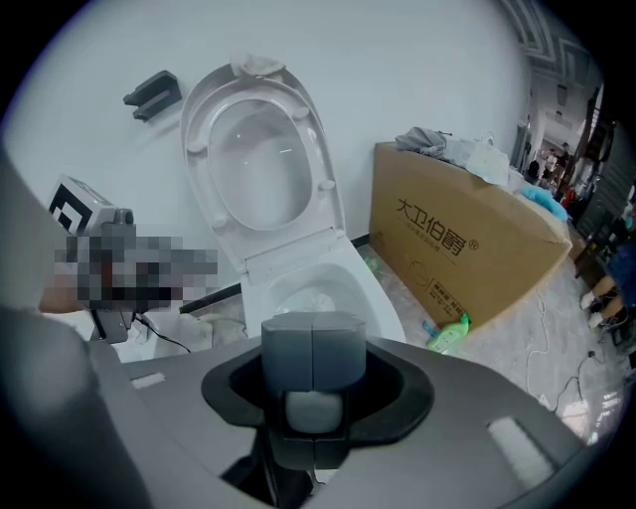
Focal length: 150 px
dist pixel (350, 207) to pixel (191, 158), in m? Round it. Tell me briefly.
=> Between pixel (350, 207) and pixel (191, 158), the distance is 0.74 metres.
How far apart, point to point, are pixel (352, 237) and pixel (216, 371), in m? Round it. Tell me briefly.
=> Measured in 3D, the distance from pixel (352, 237) to pixel (216, 371) is 0.99 metres.
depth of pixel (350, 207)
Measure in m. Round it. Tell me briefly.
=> Pixel (350, 207) is at a depth of 0.82 metres.
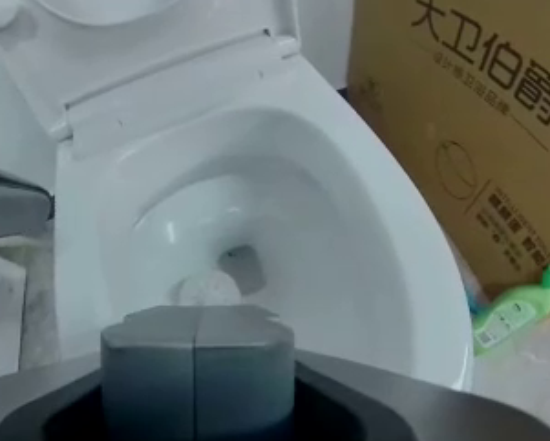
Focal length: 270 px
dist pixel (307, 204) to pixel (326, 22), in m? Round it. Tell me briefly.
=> Between pixel (307, 204) and pixel (326, 22), the distance is 0.58 metres.
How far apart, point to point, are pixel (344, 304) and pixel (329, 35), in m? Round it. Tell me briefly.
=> Measured in 3D, the distance from pixel (344, 304) to pixel (329, 35) is 0.71 metres.
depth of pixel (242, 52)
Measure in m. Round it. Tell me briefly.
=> Pixel (242, 52) is at a depth of 0.33 metres.
